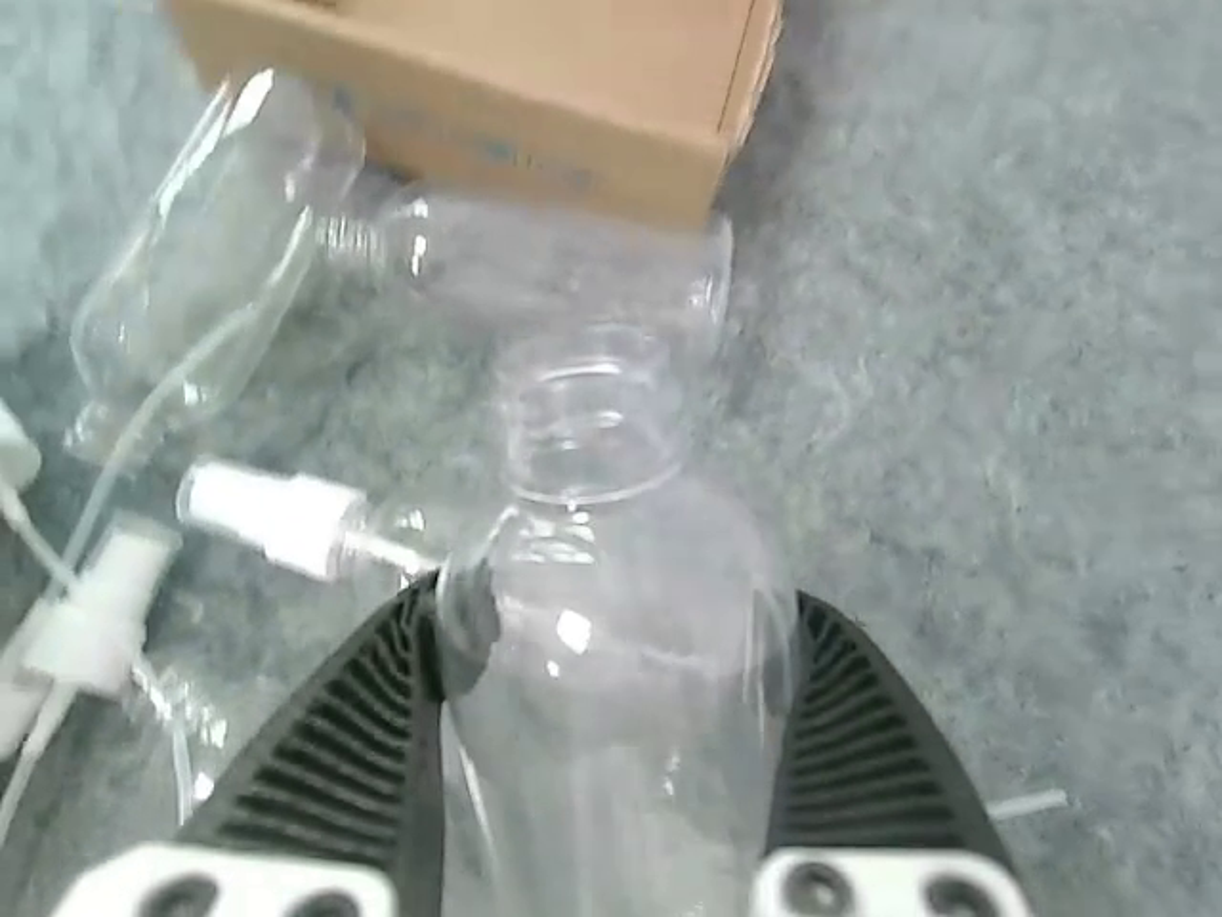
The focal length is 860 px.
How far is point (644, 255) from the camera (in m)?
0.27
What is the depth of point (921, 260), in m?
0.28
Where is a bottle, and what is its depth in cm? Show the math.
Position in the image: (176, 325)
Edges: (88, 459), (321, 98)
Size in pixels = √((321 - 88)² + (459 - 98)²) = 430 px
Real size ≈ 12.2 cm
Depth = focal length · real size / size in pixels = 860 · 12.2 / 430 = 24.4 cm
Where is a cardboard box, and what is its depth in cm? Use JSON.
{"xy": [646, 151], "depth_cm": 22.8}
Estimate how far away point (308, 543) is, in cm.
21.5
